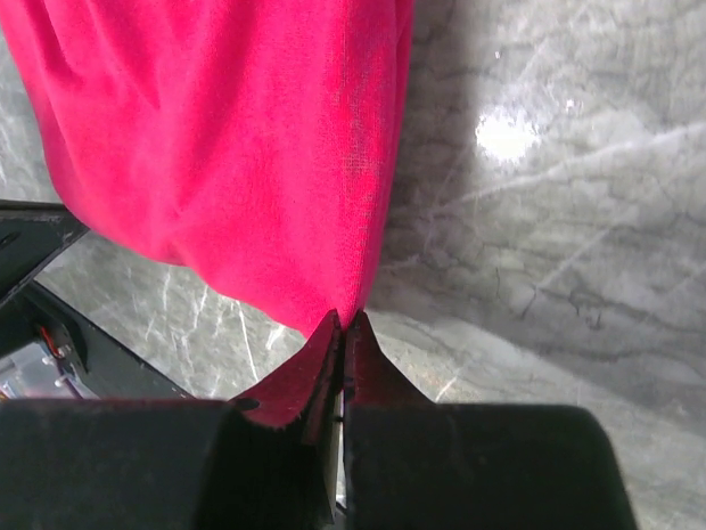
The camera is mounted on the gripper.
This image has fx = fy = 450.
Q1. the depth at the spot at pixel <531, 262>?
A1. ~5.1 in.

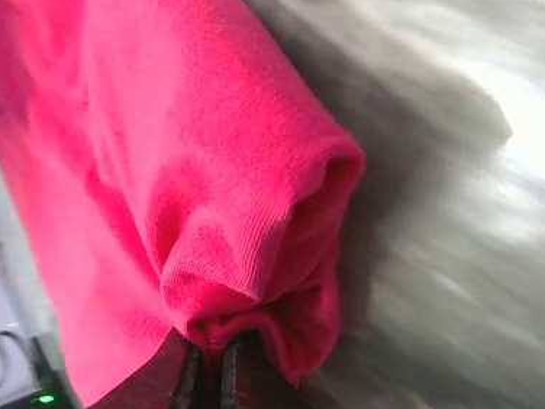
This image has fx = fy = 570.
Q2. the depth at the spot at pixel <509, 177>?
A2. ~3.3 in.

